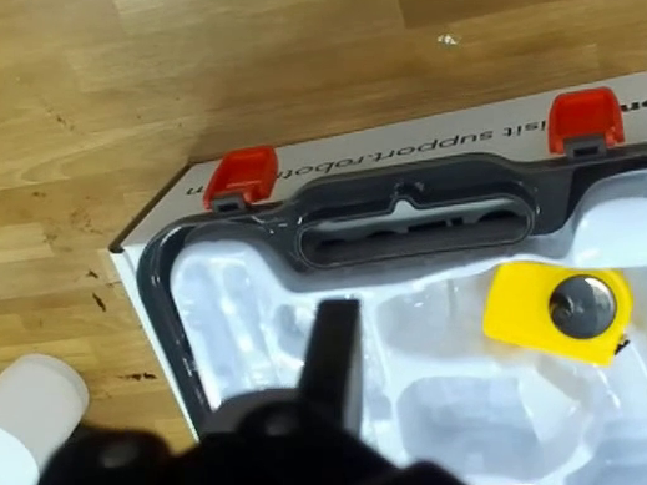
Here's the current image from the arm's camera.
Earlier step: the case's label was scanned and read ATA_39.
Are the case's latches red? Yes, they are red.
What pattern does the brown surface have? wood grain with dark marks
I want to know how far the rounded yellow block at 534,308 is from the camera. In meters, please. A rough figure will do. about 0.41 m
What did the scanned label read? ATA_39
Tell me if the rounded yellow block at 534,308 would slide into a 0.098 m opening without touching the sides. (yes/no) yes
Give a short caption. Open case seen from a robot gripper
